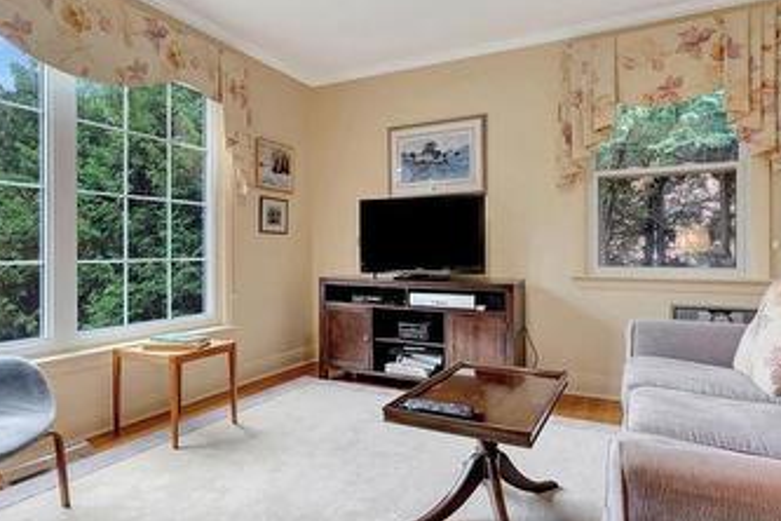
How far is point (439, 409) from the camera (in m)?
1.634
